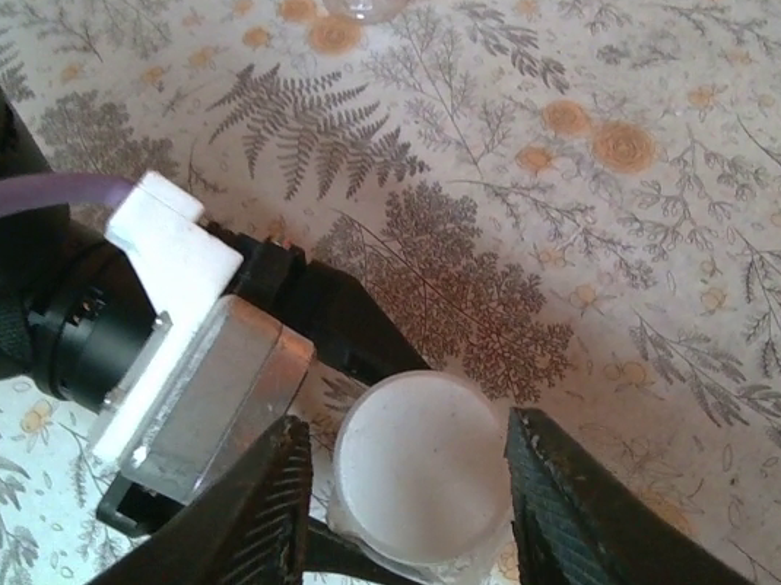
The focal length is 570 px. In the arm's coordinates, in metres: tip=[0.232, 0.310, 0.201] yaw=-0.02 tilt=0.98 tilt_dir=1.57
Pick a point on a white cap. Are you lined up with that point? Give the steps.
White cap: pixel (418, 474)
Spot straight below the gripper: (414, 463)
Offset right in the image ≈ 0.001 m
Offset up in the image ≈ -0.002 m
Image right, in the arm's axes = (cos(yaw), sin(yaw)) = (cos(-0.02), sin(-0.02)) = (1.000, -0.020)
Image up, in the arm's axes = (-sin(yaw), cos(yaw)) = (0.020, 1.000)
Move = offset right × image right + offset up × image up = 0.001 × (1.000, -0.020) + (-0.002) × (0.020, 1.000) = (0.001, -0.002) m
New position = tip + move = (0.232, 0.310) + (0.001, -0.002) = (0.233, 0.308) m
Length of the move = √(0.001² + (-0.002)²) = 0.002 m
Lined up (within 0.02 m)? 0.002 < 0.02, so yes
